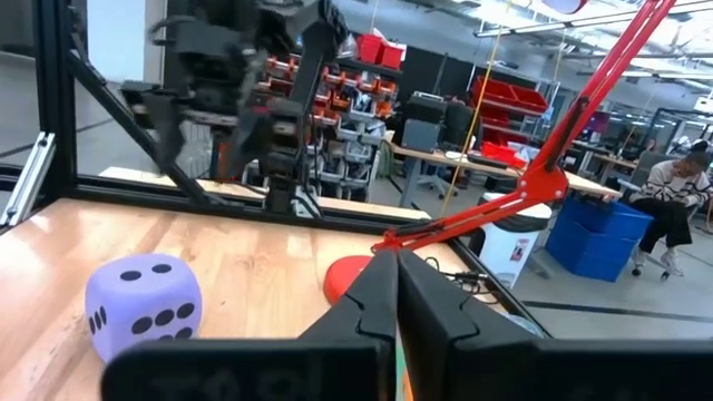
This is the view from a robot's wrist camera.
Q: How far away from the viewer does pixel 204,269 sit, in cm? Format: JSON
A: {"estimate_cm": 50.0}
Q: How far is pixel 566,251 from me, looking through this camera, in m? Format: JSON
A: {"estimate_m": 2.960}
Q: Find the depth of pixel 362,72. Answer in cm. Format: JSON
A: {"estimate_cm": 212.9}
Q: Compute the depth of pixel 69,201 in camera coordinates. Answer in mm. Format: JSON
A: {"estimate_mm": 591}
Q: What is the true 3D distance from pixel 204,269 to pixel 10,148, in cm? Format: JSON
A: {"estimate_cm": 317.5}
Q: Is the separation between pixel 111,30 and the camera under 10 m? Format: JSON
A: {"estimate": true}
